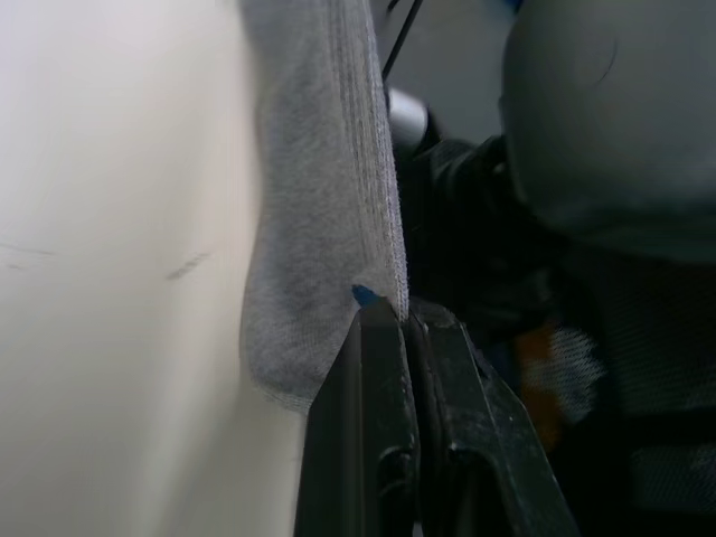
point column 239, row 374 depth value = 136 millimetres
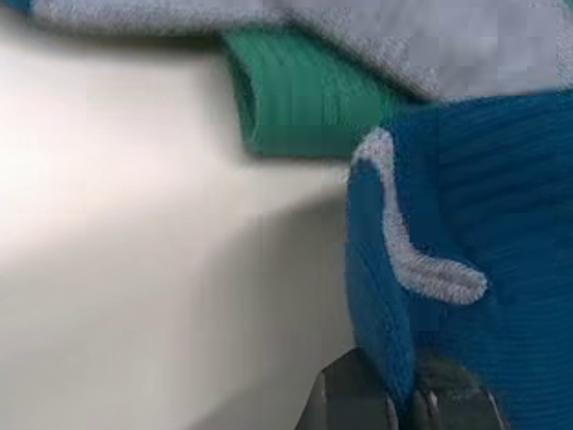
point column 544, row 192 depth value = 111 millimetres
